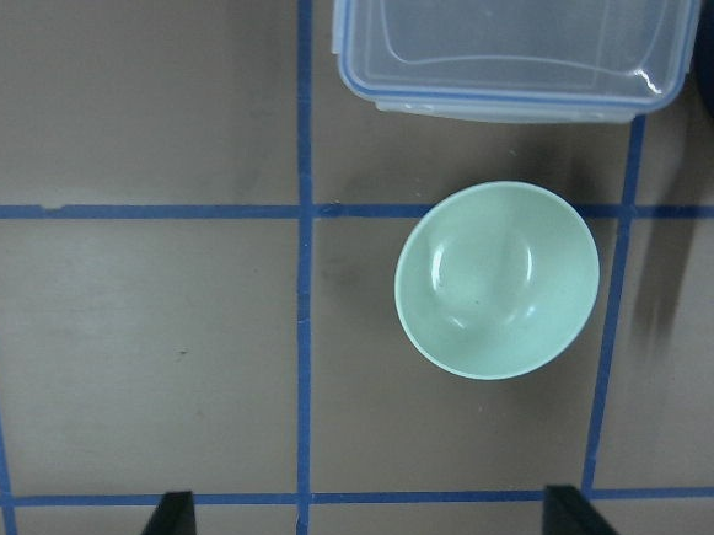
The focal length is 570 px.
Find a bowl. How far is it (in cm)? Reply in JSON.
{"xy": [497, 277], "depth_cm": 42.8}
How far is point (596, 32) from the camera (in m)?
0.326
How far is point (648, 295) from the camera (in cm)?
43.7
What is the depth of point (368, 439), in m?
0.463
